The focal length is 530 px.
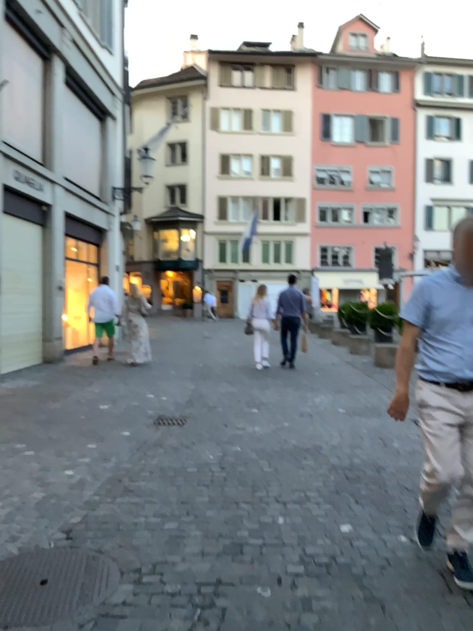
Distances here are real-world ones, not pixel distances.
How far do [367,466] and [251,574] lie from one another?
187 centimetres

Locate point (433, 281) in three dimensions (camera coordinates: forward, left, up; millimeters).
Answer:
(2623, -987, 137)

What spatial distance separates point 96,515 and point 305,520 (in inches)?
50.3

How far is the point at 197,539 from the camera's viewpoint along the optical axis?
9.41 ft

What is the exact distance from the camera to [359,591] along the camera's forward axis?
2332 millimetres

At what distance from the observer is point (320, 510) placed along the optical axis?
3240 millimetres

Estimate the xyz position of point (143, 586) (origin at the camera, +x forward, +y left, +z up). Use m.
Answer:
(2.43, 0.43, -1.28)

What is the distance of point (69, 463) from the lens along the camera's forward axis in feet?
13.8

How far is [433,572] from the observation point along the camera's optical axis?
2521 millimetres

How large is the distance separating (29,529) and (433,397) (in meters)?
2.37

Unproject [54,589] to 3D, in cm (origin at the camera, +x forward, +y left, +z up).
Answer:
(244, 84, -130)

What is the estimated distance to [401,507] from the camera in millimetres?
3295

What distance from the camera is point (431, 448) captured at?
2.52 m

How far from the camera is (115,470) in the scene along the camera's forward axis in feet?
13.2

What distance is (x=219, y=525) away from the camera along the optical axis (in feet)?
10.00
